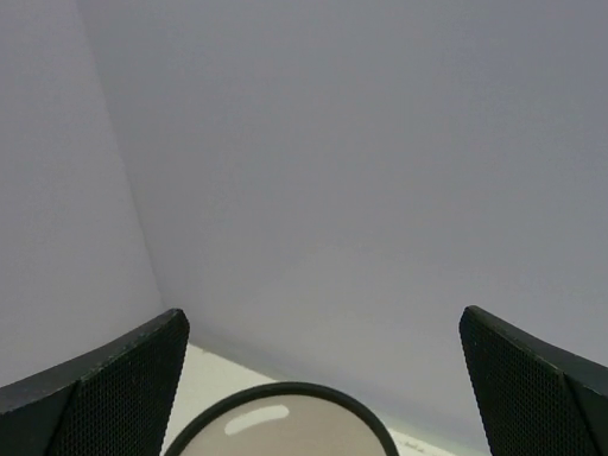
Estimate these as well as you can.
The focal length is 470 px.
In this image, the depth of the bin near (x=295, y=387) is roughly 428 mm.
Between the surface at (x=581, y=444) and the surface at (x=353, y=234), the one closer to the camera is the surface at (x=581, y=444).
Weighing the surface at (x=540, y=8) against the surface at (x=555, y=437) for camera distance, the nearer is the surface at (x=555, y=437).
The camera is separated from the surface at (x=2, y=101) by 644 mm.
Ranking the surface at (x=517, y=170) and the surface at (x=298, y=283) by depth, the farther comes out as the surface at (x=298, y=283).
